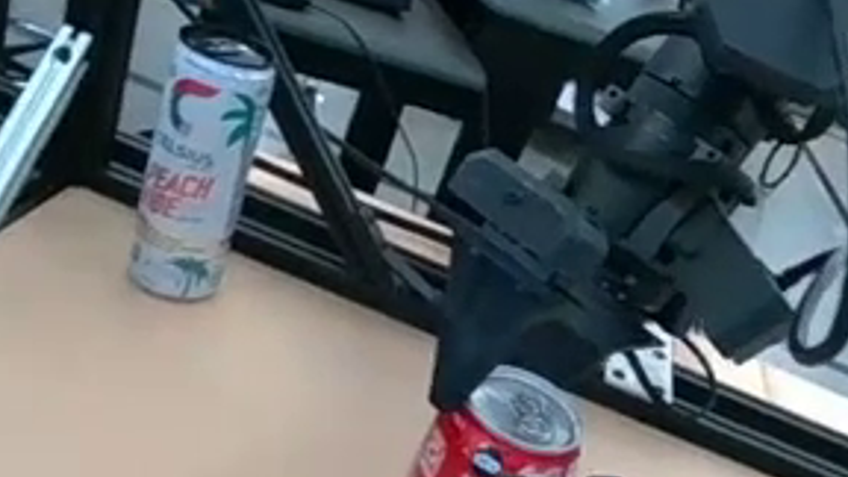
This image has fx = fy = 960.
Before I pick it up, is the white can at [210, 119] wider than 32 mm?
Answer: Yep
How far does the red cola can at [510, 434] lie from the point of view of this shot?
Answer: 37.0 cm
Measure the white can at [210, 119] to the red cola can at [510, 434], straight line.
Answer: 27.3 cm
